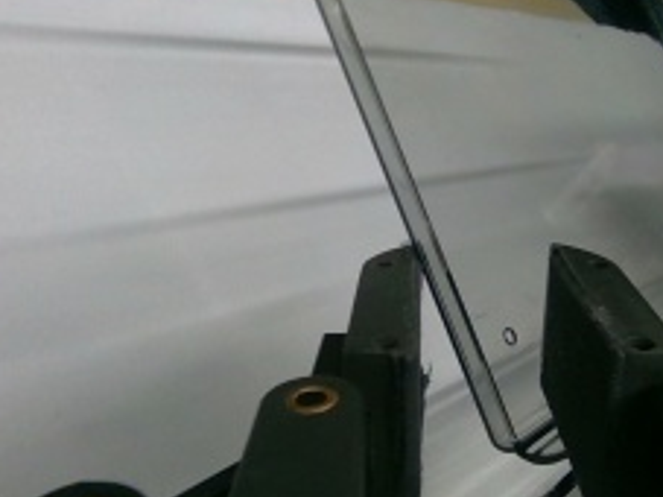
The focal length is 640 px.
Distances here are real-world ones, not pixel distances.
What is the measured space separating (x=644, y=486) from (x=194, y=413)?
0.086m

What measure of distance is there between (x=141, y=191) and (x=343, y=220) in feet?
0.179

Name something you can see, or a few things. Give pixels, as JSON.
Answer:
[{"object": "lid", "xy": [570, 173]}]

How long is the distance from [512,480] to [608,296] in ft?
0.266

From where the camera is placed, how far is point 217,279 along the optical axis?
15.4cm

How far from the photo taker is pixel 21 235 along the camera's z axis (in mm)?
142

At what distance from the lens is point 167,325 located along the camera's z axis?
14.0 cm

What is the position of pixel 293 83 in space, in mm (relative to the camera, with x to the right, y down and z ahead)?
(-12, -57, 223)

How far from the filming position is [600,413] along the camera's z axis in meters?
0.074

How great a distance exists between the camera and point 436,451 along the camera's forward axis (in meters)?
0.145

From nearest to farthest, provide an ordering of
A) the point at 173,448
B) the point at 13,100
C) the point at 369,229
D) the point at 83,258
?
the point at 173,448 < the point at 83,258 < the point at 13,100 < the point at 369,229

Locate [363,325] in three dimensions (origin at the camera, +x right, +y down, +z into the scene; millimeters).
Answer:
(4, 10, 82)

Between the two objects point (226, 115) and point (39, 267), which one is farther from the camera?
point (226, 115)

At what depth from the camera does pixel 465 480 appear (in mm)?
142

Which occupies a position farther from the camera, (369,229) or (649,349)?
(369,229)

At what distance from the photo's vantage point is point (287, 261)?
16.7 cm

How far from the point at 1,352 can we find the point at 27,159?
0.051m

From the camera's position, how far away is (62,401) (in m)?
0.121
